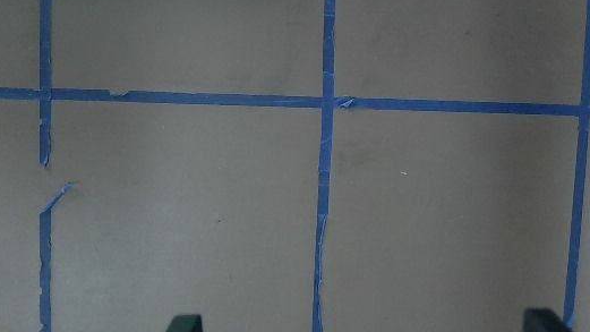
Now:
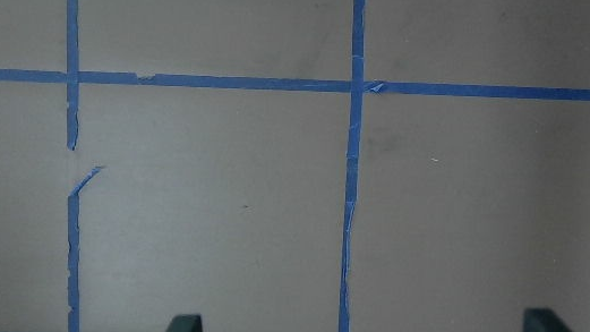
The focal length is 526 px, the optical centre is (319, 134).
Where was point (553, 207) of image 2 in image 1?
[518, 218]
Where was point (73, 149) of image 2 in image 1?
[45, 165]
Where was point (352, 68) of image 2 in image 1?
[323, 84]
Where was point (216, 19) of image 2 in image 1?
[189, 37]
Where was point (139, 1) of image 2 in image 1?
[113, 19]
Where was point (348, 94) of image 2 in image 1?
[319, 110]
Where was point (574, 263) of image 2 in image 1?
[539, 272]
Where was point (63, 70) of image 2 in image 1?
[36, 88]
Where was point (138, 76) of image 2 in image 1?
[111, 93]
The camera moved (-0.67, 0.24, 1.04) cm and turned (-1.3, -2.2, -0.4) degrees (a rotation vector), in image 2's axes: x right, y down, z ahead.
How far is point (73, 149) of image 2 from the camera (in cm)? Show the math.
Same point in image 1: (45, 165)
Lens distortion: small
Without the rotation = (45, 165) rotated by (1.3, 2.2, 0.4) degrees = (70, 151)
Parallax in x = 70 - 73 = -3 px, too small to triangulate
Depth ≈ 45.5 cm
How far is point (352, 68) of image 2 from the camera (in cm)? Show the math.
Same point in image 1: (323, 84)
Lens distortion: small
Without the rotation = (323, 84) rotated by (1.3, 2.2, 0.4) degrees = (344, 72)
Parallax in x = 344 - 352 = -8 px, too small to triangulate
Depth ≈ 45.3 cm
